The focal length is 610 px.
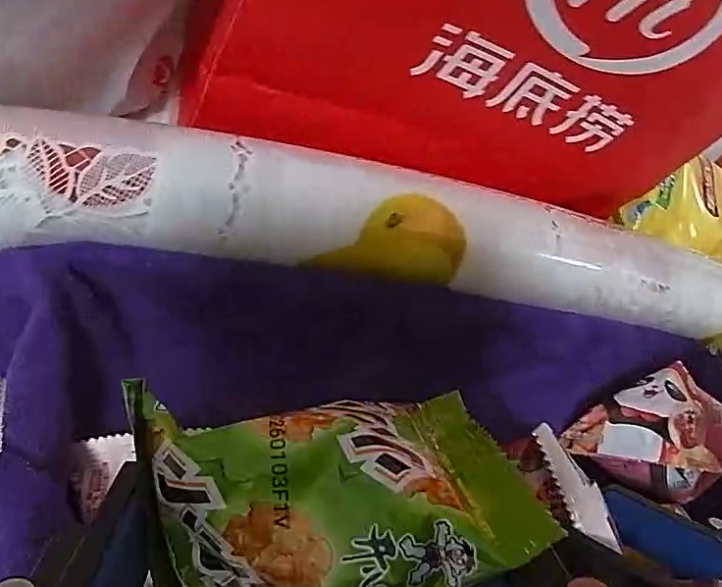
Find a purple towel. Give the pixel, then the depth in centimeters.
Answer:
(269, 328), 19.2 centimeters

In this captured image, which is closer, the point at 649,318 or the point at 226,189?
the point at 226,189

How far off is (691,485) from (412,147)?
0.619ft

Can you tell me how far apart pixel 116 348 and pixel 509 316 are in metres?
0.15

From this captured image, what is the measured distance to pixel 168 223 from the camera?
159 millimetres

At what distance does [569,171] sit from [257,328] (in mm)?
154

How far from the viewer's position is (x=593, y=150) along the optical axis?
0.790 ft

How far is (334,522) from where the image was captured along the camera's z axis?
0.09m

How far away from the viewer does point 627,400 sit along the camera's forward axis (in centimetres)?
24.8

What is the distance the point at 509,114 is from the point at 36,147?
0.545 feet

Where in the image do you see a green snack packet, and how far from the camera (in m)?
[358, 495], 0.095 m

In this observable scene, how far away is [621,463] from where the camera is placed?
9.56 inches

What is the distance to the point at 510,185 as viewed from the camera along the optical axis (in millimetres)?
257

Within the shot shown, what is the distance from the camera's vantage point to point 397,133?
226 millimetres

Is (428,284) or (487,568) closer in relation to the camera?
(487,568)

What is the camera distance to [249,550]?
0.09 metres

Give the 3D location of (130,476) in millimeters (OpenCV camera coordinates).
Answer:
(-42, 33, 101)

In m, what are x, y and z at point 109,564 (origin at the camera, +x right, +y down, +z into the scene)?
(-0.038, 0.042, 0.080)

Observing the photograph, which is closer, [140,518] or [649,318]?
[140,518]
